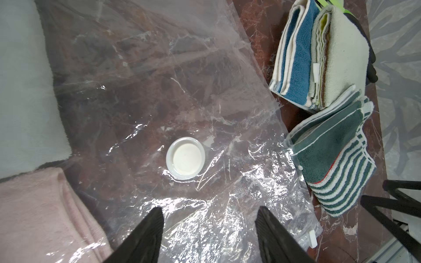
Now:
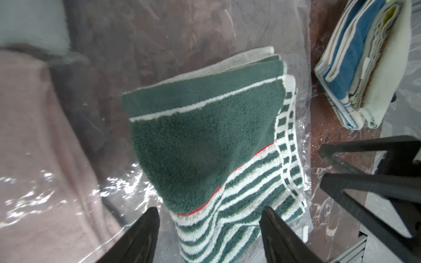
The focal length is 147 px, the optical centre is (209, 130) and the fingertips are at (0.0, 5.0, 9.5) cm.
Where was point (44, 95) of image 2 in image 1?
[62, 190]
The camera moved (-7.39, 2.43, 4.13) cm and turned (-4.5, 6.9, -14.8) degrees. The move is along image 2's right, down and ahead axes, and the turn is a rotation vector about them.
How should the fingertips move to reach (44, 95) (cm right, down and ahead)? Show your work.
In image 1: (62, 190)
Lens distortion: small, but non-square pixels can throw off triangulation
Estimated depth ≈ 9.5 cm
Right of the camera ≈ -10.7 cm
Down from the camera ≈ -2.1 cm
From the fingertips = (right, down, depth) - fingertips = (-10.7, -2.1, 9.5) - (0.0, 5.0, 9.5) = (-10.7, -7.1, 0.0) cm
Between the fingers? no
